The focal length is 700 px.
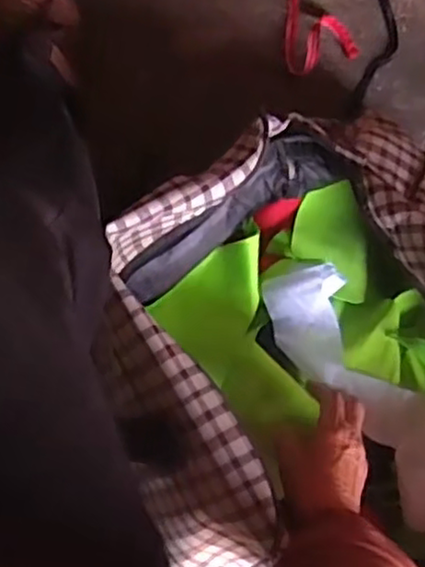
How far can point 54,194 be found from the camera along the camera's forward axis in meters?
0.348

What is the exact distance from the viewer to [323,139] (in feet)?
1.917

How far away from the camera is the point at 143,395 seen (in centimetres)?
50.8

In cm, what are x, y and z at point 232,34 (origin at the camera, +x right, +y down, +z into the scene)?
(1.9, -23.9, 69.7)

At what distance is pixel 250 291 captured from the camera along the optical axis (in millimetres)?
650

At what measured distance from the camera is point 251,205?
63.8cm

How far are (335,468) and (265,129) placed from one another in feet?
0.869

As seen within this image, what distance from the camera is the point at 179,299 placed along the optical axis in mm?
646

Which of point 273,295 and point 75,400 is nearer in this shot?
point 75,400

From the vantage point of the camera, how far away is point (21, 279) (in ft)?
0.968

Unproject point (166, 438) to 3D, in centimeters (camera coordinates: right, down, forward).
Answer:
(-3.3, 11.2, 49.8)

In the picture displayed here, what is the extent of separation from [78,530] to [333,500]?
0.763ft

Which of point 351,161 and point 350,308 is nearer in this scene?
point 351,161

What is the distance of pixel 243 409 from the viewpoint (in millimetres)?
651

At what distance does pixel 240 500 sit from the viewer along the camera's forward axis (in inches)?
18.60

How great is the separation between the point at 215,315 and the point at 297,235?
0.376ft

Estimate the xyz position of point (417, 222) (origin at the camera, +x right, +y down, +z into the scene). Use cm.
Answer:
(15.7, -4.6, 54.2)

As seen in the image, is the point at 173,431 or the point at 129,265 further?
the point at 129,265

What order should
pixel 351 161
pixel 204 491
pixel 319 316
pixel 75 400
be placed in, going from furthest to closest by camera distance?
pixel 319 316
pixel 351 161
pixel 204 491
pixel 75 400

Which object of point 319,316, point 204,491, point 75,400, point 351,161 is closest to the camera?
point 75,400

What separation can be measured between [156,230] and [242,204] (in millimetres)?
98

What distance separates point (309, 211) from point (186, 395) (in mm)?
282

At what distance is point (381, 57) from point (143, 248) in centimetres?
33.6
